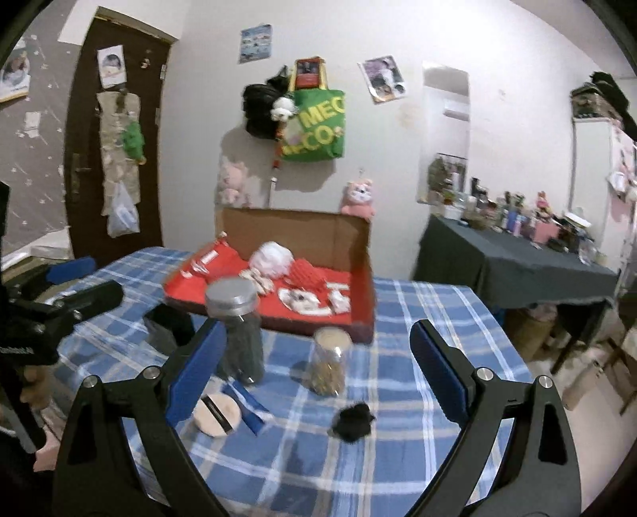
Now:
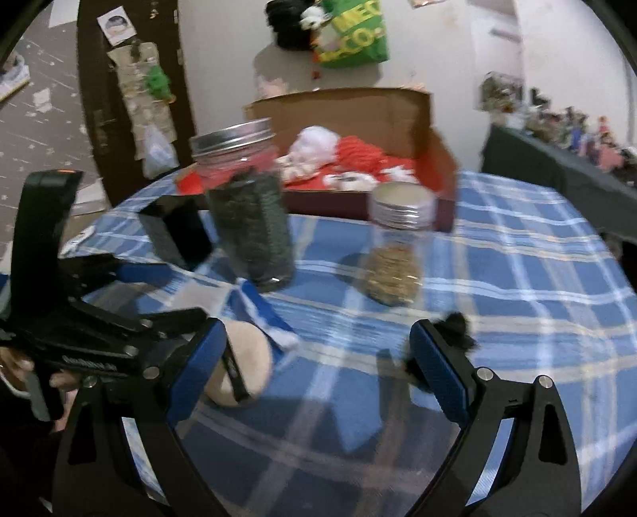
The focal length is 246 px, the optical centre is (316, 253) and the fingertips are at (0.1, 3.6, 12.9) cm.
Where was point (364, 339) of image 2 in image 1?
[310, 416]
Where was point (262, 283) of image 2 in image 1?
[244, 381]
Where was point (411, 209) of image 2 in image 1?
[337, 351]
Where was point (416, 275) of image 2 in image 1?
[341, 377]
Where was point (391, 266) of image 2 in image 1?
[325, 371]
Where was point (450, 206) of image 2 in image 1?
[371, 327]
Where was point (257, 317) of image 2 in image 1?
[246, 404]
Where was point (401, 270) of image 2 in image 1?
[332, 374]
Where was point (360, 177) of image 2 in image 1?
[307, 296]
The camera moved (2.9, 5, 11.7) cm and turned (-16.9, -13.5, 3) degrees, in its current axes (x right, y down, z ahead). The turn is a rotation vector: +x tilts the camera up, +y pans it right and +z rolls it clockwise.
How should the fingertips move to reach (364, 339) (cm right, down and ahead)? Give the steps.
In image 1: (310, 416)
Lens distortion: too large to triangulate
Depth by eye: about 14.9 cm
Right of the camera: about 3.1 cm
Down from the camera: about 5.5 cm
From the fingertips = (right, down, depth) - fingertips = (3.1, 5.5, 14.9) - (0.1, 3.6, 12.9) = (3.0, 1.9, 2.0) cm
Between the fingers? no
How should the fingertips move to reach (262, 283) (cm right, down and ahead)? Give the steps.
In image 1: (244, 381)
Lens distortion: too large to triangulate
Depth by eye: about 18.8 cm
Right of the camera = (x - centre x) * depth / focal length = (262 - 316) * 18.8 / 246 = -4.1 cm
Down from the camera = (y - centre y) * depth / focal length = (283 - 253) * 18.8 / 246 = 2.3 cm
From the fingertips = (right, down, depth) - fingertips = (-4.1, 2.3, 18.8) - (0.1, 3.6, 12.9) = (-4.2, -1.3, 5.9) cm
Between the fingers? no
